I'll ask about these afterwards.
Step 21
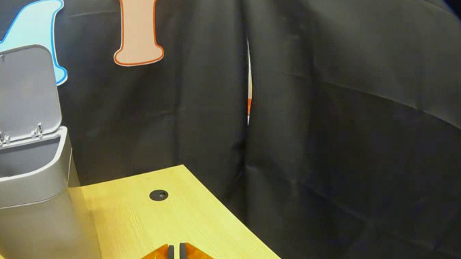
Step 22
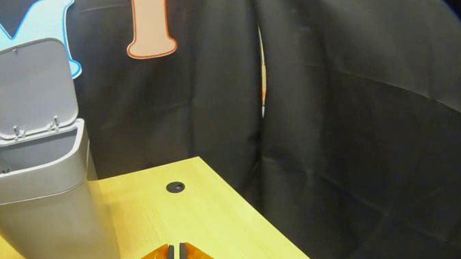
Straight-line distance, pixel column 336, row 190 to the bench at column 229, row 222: 319 millimetres.
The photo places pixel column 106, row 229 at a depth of 278 millimetres.
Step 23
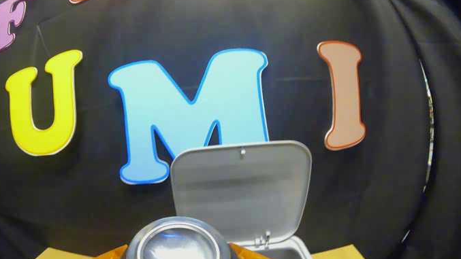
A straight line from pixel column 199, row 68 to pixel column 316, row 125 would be 299 millimetres long.
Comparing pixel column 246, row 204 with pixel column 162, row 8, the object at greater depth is pixel column 162, row 8.
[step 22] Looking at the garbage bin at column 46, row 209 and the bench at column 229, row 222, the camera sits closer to the garbage bin.
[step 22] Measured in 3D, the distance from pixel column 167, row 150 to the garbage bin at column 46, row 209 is 519 millimetres.
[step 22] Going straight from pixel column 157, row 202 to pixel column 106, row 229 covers 235 millimetres.
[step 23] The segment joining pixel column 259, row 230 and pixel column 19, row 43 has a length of 862 millimetres.
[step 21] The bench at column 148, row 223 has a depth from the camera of 448 millimetres.
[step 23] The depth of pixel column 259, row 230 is 303 millimetres.
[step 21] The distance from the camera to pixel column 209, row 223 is 473 millimetres.
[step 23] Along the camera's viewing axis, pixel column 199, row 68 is 440 millimetres out.
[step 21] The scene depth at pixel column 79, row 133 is 496 millimetres.
